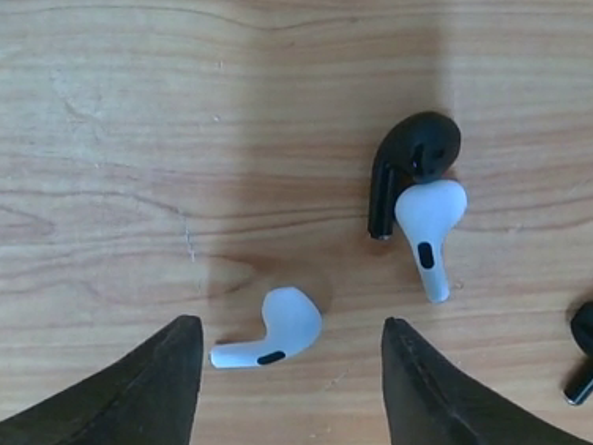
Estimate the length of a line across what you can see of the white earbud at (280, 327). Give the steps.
Actual size ≈ 2.5 cm
Edge pixels: (242, 366), (310, 298)
Apparent size = sqrt((310 - 242)^2 + (366 - 298)^2) = 96 px
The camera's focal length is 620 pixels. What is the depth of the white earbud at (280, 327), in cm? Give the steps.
Distance = focal length * actual size / apparent size = 620 * 2.5 / 96 = 16.1 cm
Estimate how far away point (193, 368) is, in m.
0.14
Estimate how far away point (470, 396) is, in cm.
9.5
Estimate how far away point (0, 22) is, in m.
0.13
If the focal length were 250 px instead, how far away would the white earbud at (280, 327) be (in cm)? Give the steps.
Distance = focal length * actual size / apparent size = 250 * 2.5 / 96 = 6.5 cm
